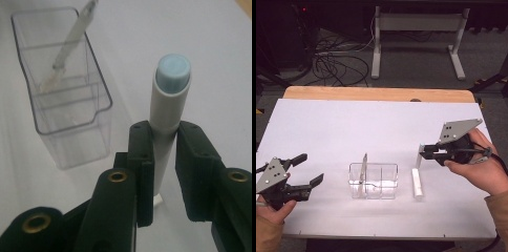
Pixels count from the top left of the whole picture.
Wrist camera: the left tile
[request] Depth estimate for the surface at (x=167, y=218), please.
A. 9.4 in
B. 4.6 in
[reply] A.
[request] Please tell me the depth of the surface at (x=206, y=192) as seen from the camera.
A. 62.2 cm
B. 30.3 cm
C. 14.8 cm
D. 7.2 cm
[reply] D.
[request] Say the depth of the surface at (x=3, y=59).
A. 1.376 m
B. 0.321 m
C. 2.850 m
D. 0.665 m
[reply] B.
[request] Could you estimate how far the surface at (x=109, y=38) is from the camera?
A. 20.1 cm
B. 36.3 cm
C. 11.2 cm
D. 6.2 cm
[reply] B.
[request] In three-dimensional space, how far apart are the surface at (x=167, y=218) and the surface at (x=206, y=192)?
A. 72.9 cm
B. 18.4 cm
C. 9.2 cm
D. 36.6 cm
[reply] B.
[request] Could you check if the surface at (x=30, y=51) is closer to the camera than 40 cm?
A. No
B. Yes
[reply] B.
